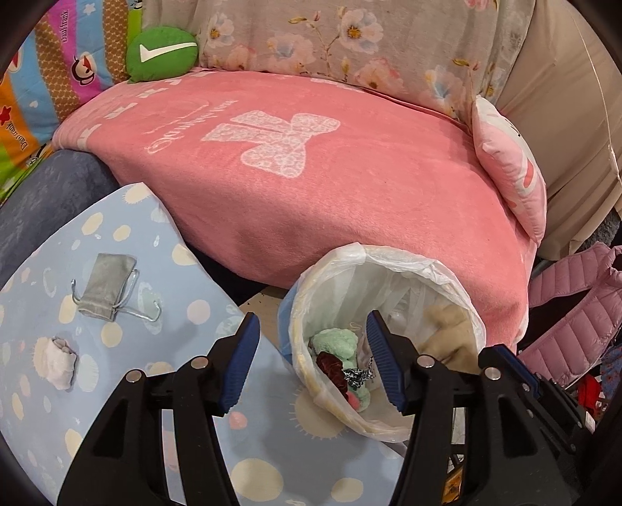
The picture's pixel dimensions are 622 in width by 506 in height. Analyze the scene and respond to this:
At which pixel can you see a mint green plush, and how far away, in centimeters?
(334, 341), 38.7 centimeters

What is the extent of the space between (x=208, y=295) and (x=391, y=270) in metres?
0.252

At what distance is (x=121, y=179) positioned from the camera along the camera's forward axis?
0.439 metres

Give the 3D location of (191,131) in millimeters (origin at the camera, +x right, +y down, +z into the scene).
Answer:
(-246, -247, 400)

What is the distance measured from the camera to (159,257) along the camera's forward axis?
27.9cm

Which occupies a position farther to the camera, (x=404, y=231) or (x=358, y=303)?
(x=358, y=303)

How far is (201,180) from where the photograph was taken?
34.9 centimetres

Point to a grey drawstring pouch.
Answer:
[105, 284]

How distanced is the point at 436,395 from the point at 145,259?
0.348 metres

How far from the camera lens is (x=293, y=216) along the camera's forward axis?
343 millimetres

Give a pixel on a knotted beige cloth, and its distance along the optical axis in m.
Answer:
[447,327], 0.311 m

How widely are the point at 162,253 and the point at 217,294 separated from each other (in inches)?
4.19

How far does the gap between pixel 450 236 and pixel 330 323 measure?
267 mm

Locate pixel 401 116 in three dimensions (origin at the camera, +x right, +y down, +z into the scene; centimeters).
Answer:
(27.5, -41.8, 61.3)

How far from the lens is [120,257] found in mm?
252

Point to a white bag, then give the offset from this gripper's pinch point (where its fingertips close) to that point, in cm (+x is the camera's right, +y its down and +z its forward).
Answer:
[389, 257], offset (10.5, -2.8, 18.3)

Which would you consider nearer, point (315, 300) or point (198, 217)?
point (315, 300)

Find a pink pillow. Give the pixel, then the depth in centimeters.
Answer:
[509, 171], 41.5 centimeters

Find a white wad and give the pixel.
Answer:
(60,360)

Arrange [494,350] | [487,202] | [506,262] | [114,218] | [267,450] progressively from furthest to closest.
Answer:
[487,202], [506,262], [114,218], [267,450], [494,350]

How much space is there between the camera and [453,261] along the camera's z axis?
314mm

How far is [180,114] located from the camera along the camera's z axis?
0.455 m

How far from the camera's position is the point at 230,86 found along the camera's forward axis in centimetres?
60.4
